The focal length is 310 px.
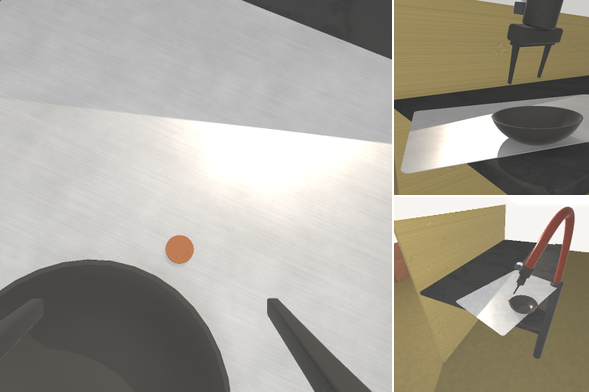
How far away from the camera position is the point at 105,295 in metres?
0.206

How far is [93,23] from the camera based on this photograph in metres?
0.290

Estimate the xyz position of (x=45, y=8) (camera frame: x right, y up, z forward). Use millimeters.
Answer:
(-144, 179, 289)

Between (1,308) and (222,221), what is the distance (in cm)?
16.1

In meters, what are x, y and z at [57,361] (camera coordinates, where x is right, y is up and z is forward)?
(-0.093, -0.112, 0.203)

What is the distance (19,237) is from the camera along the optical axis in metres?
0.227

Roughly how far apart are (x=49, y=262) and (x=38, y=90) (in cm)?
15.0

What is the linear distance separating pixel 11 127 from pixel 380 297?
0.326 meters

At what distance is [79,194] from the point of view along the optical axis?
241 millimetres

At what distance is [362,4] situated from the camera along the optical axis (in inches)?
13.09

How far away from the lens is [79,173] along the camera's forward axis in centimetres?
24.6

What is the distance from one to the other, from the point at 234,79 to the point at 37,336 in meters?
0.262

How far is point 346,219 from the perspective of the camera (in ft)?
0.850

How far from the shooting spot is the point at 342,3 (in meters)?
0.330

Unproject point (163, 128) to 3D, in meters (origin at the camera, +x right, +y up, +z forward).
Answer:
(-0.028, 0.058, 0.266)

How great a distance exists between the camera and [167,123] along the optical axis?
267 mm

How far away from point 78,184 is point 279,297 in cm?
18.0
